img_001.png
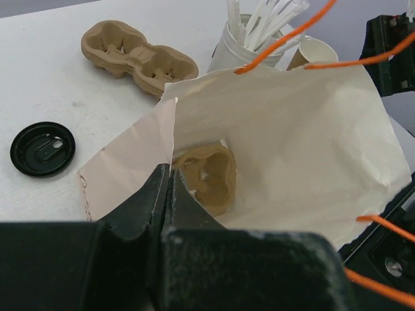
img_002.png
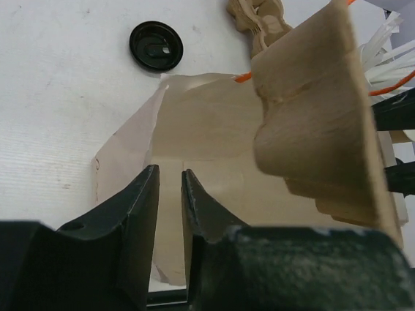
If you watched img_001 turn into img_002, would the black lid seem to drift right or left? Right
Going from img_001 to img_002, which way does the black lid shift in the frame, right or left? Right
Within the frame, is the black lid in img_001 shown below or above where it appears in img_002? Below
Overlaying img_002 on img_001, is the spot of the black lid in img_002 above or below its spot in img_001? Above
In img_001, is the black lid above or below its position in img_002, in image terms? Below
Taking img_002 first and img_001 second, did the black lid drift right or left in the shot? Left
